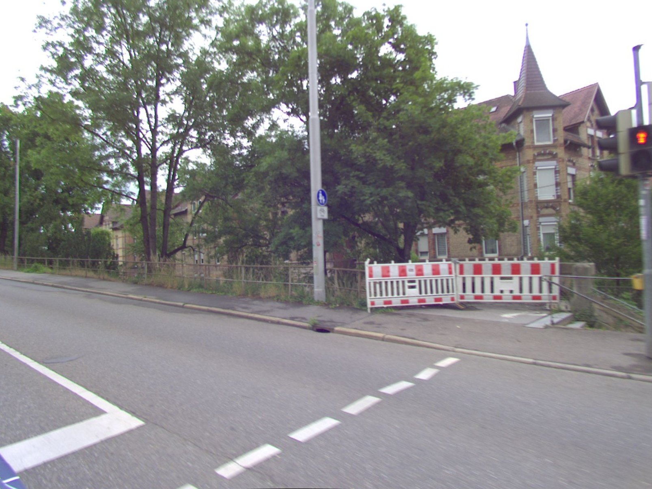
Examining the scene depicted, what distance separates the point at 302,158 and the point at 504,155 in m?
6.31

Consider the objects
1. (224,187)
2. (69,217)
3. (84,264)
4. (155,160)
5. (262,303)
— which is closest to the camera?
(262,303)

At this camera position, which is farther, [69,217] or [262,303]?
[69,217]

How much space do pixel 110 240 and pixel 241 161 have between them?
61.0ft

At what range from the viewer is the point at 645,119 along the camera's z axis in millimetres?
5428

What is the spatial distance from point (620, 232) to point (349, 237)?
742 centimetres

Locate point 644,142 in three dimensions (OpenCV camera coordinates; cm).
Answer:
(399, -125, 538)

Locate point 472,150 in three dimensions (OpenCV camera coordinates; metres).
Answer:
(4.58, -2.84, 13.05)

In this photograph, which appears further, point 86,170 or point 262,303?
point 86,170

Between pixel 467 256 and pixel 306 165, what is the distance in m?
18.6

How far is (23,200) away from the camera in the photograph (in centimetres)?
3087

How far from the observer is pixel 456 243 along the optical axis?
28221mm

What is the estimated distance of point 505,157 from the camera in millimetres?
13137

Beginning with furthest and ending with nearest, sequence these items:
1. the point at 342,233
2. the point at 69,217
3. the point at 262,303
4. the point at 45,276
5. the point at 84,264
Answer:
1. the point at 69,217
2. the point at 84,264
3. the point at 45,276
4. the point at 342,233
5. the point at 262,303

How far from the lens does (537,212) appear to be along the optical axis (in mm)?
24499

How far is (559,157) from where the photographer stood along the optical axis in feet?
80.8

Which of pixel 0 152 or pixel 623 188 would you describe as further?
pixel 0 152

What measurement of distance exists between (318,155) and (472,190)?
5.67 m

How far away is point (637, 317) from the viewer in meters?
8.10

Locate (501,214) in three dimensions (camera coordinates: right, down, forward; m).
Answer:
(5.78, -0.95, 13.82)

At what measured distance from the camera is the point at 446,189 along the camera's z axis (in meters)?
12.4

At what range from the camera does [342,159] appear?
1289 centimetres

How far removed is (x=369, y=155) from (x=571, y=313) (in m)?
6.59
